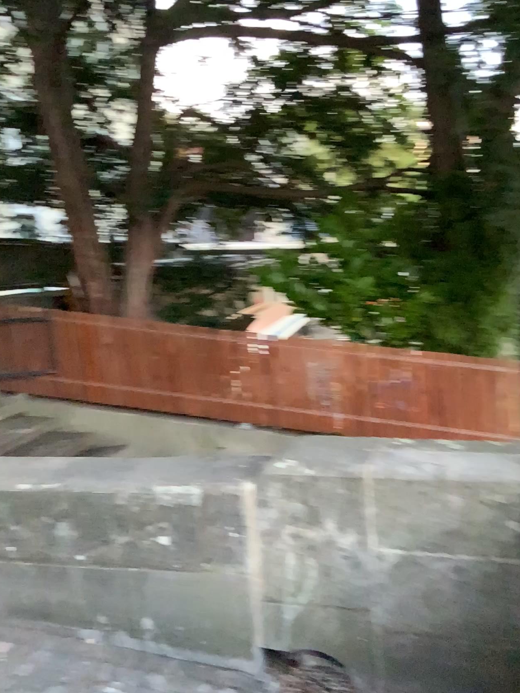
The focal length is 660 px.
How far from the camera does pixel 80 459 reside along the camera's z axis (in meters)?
3.07

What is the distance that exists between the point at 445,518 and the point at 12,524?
1798 millimetres

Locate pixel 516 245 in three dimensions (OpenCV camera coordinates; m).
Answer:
(1.39, -0.54, 3.55)

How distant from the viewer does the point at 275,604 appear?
8.14ft

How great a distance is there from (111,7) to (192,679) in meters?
3.60

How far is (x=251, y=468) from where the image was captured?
8.23 feet

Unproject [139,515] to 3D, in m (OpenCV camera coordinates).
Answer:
(-0.48, 0.67, 2.63)

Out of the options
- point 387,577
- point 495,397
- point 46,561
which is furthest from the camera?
point 46,561

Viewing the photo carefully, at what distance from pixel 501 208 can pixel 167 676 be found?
2966mm

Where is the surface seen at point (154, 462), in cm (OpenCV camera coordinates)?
(-47, 52, 295)

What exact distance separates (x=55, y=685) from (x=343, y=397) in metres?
1.56

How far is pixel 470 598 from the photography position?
222 centimetres

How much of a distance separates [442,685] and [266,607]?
677mm

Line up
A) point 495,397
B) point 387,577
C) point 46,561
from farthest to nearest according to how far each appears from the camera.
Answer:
point 46,561 → point 495,397 → point 387,577

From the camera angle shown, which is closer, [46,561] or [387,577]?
[387,577]

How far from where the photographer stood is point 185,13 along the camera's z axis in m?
3.72

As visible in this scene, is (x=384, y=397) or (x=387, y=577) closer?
(x=387, y=577)

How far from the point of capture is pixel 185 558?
2.58 m

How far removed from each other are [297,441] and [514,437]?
33.5 inches

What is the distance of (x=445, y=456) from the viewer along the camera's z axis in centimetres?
225

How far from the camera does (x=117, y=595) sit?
269 cm

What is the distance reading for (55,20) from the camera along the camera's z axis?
3652 millimetres
